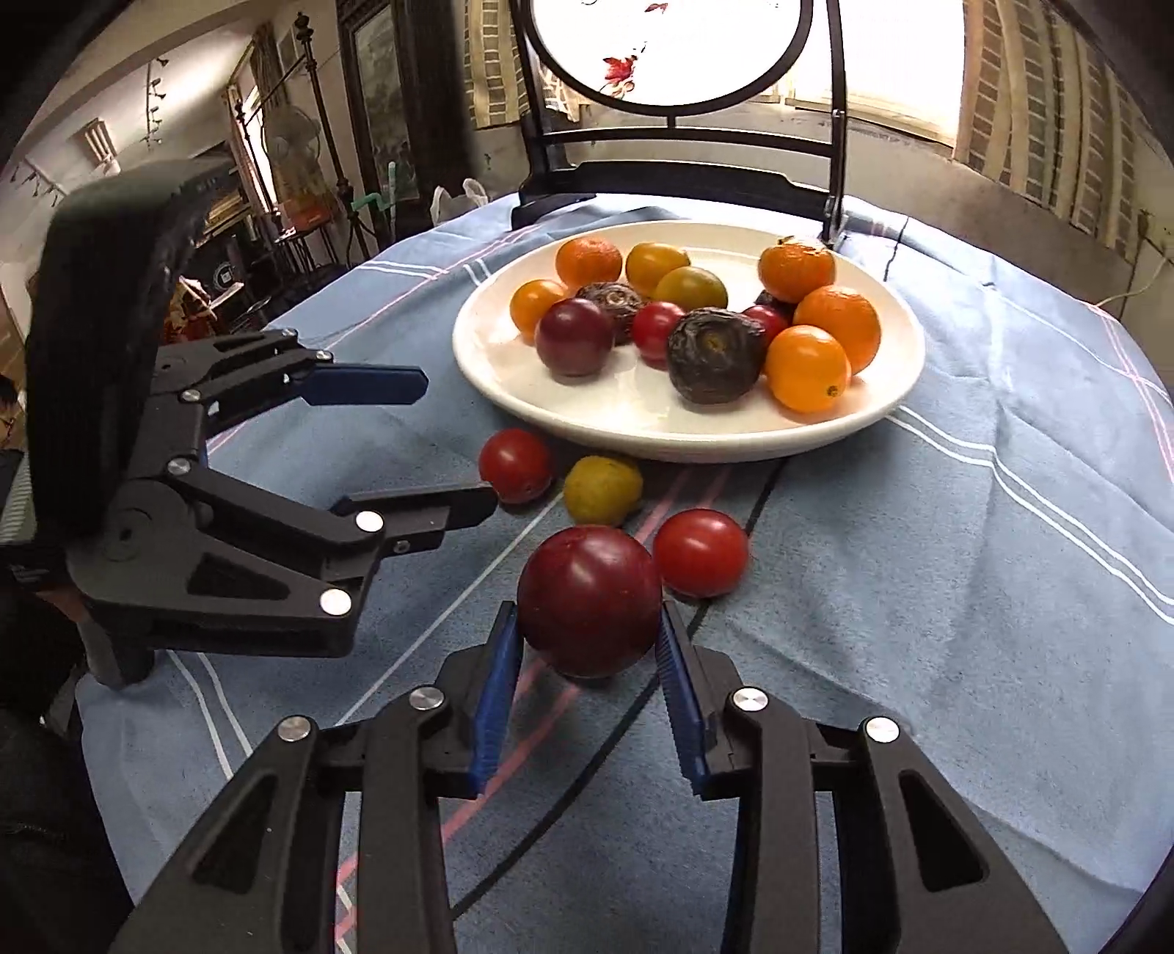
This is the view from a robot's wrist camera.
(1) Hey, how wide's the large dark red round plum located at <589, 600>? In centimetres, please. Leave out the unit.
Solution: 3.6
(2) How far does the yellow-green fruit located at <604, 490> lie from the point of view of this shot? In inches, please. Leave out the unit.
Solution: 6.1
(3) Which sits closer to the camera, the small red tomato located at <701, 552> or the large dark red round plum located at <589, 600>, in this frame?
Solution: large dark red round plum
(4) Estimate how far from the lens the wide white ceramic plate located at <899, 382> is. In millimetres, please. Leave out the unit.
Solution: 155
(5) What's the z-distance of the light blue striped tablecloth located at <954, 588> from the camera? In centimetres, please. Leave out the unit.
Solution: 12.5
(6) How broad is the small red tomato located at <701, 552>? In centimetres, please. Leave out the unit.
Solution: 3.0
